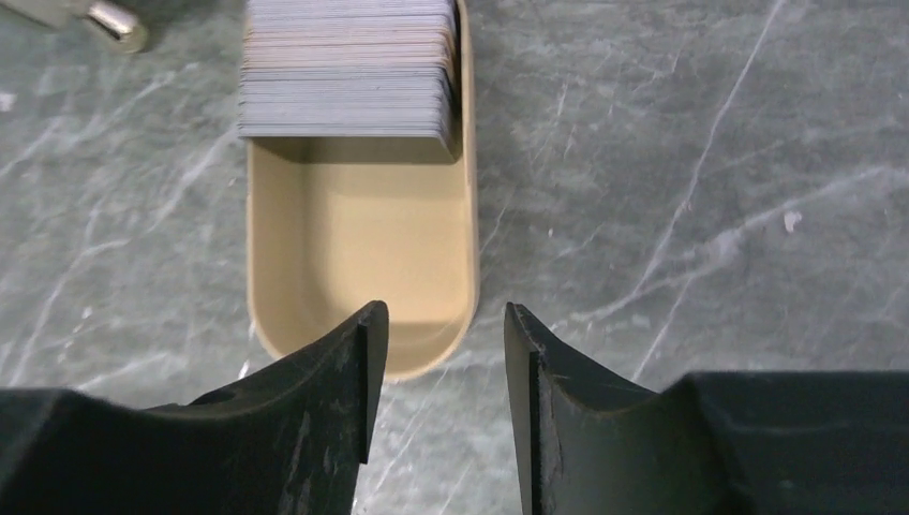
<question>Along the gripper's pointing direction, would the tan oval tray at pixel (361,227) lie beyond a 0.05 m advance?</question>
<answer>yes</answer>
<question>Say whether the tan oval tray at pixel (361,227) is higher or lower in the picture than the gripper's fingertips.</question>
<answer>higher</answer>
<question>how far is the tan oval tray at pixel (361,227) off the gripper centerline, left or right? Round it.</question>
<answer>left: 0.05 m</answer>
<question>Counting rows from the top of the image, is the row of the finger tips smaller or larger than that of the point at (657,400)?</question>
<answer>smaller</answer>
